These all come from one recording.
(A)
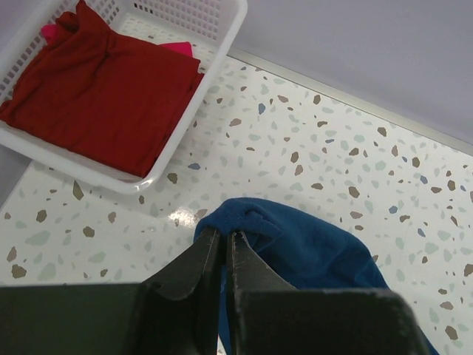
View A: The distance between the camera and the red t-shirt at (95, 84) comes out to 0.444 m.
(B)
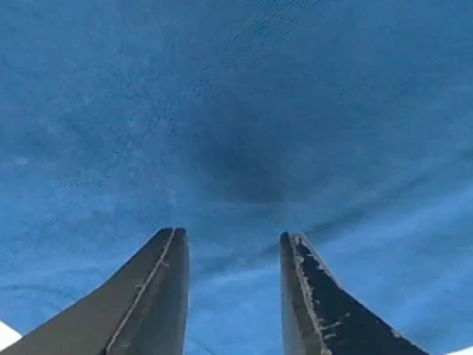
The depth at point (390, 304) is 0.204 m.
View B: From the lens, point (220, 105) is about 0.144 m away.
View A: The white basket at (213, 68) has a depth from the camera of 0.398 m.
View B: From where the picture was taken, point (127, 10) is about 0.127 m away.
